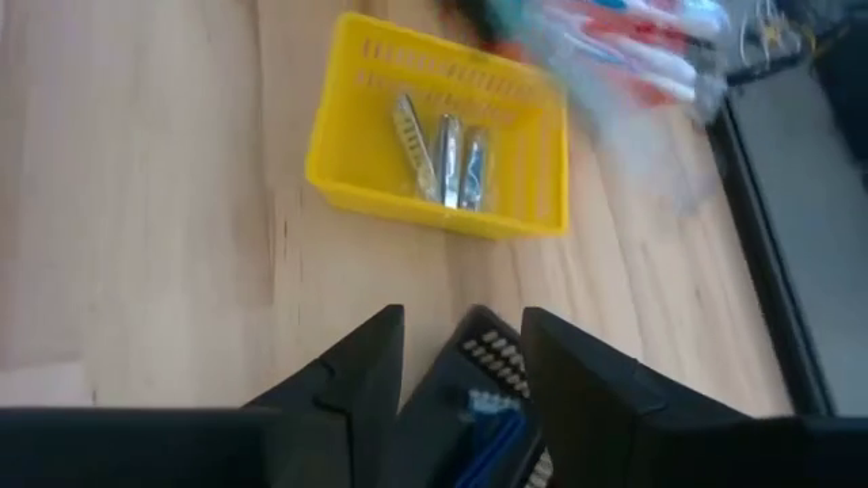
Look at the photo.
(1) What horizontal direction, left or right, takes the black bin seen at (x=475, y=359) to the yellow bin seen at (x=339, y=170) in this picture? Answer in JSON.
Solution: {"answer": "left"}
(2) Which way, up or down in the image, would the black bin seen at (x=475, y=359) have to slide to end up at the yellow bin seen at (x=339, y=170)? Answer in JSON.
Solution: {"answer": "up"}
(3) Moving 28 centimetres along the pointing direction, do the gripper's fingertips undershoot the black bin seen at (x=475, y=359)? Answer in JSON.
Solution: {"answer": false}
